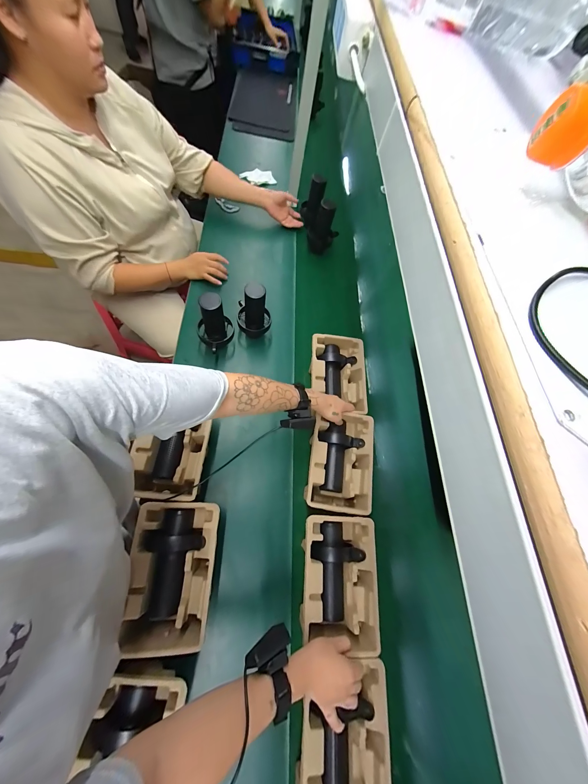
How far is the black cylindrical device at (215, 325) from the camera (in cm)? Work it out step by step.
Endpoints: (200, 295), (223, 347)
Actual span ~ 15.1 cm
Span in pixels = sqrt((223 - 200)**2 + (347 - 295)**2) = 57 px
Focal length ~ 260 px
Depth = focal length * actual span / span in pixels = 260 * 15.1 / 57 = 68.9 cm
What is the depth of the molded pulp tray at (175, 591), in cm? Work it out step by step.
Endpoints: (178, 502), (161, 657)
Actual span ~ 29.4 cm
Span in pixels = sqrt((178 - 161)**2 + (657 - 502)**2) = 156 px
Depth = focal length * actual span / span in pixels = 260 * 29.4 / 156 = 49.0 cm
